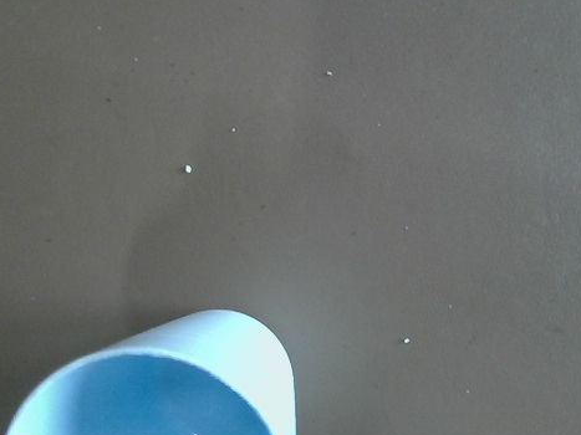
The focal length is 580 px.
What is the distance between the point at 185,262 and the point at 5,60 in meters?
0.10

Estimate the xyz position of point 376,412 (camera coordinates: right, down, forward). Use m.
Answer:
(0.034, 0.076, 0.225)

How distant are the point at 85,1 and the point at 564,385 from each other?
235 millimetres

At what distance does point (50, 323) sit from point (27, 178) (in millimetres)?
59

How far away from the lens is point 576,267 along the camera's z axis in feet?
0.69

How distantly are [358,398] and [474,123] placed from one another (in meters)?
0.12

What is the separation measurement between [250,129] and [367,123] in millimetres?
45

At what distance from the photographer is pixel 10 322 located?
0.24 meters

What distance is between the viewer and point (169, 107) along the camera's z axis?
0.735 feet

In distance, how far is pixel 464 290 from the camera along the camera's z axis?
216 millimetres

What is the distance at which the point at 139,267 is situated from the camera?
0.23 metres

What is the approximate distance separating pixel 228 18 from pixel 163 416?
15.4cm

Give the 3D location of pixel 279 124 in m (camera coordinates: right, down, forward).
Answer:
(-0.004, -0.035, 0.220)

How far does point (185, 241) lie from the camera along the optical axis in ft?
0.75

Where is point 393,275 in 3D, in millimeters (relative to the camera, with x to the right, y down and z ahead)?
(40, 22, 219)

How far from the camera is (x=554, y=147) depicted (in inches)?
8.18

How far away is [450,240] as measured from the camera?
8.48 inches

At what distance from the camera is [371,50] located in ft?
0.70
